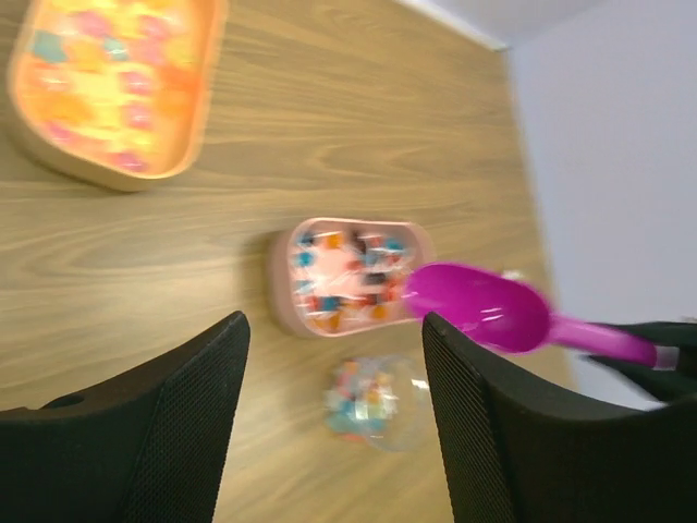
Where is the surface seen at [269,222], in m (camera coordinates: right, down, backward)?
(-0.073, -0.039, -0.379)

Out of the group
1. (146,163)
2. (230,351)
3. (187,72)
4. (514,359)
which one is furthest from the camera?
(514,359)

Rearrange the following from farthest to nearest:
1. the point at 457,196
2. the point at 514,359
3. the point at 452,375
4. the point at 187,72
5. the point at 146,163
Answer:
the point at 514,359
the point at 457,196
the point at 187,72
the point at 146,163
the point at 452,375

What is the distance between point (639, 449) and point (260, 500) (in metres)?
0.351

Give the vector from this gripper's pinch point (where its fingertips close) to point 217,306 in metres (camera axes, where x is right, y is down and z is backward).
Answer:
(-0.098, 0.013, -0.183)

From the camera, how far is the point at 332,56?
0.473m

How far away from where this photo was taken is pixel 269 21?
1.356ft

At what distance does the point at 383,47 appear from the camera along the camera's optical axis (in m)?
0.546

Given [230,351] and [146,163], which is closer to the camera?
[230,351]

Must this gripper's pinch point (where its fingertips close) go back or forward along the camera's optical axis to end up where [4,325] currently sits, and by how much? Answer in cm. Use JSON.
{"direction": "forward", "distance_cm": 8.9}

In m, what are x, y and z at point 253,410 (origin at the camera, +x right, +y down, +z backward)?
(-0.079, 0.115, -0.341)

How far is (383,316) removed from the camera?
1.484ft

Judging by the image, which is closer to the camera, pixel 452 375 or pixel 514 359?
pixel 452 375

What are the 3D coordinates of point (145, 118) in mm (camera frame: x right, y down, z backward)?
(-149, -107, -306)

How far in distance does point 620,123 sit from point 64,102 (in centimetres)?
83.1

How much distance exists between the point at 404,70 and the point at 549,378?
1.910 ft

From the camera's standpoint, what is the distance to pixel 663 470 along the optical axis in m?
0.039

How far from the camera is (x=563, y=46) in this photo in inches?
31.36

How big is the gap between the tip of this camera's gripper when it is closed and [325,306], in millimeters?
247

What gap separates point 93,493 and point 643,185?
2.907 feet

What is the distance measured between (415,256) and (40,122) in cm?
34.9

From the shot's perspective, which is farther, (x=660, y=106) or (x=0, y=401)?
(x=660, y=106)

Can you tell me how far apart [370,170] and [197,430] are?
423 mm

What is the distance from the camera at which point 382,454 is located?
17.26 inches

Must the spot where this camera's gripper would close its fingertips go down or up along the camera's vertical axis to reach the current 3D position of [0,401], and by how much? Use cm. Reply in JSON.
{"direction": "down", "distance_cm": 5.6}

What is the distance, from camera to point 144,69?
30.9 cm

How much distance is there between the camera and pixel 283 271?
1.136 ft
